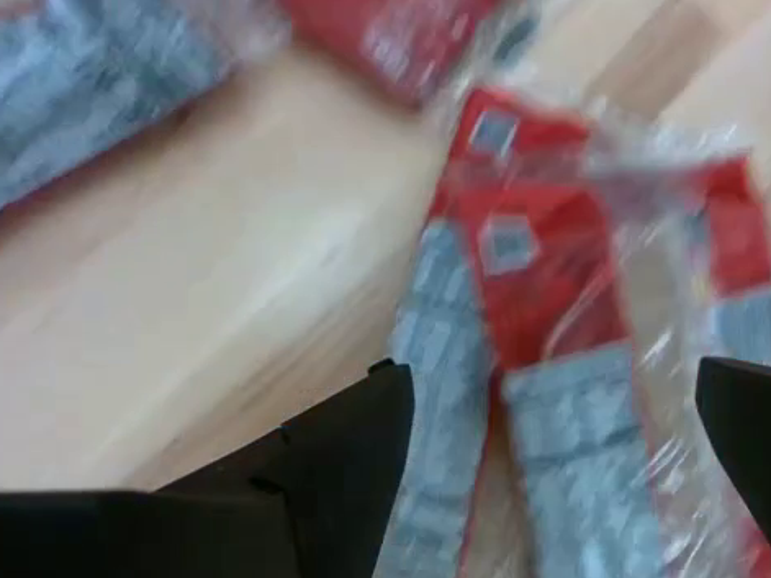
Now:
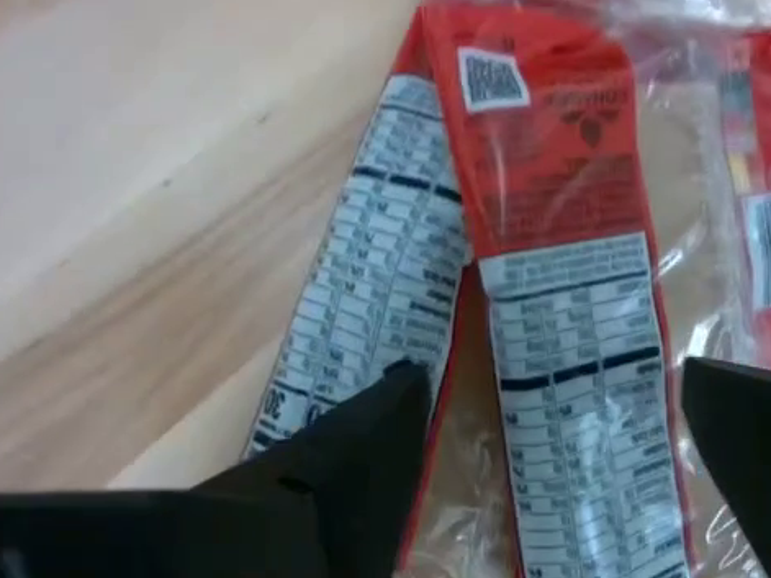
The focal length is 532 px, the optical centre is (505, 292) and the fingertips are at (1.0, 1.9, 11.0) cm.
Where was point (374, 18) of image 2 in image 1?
[406, 169]
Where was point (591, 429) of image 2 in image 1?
[590, 493]
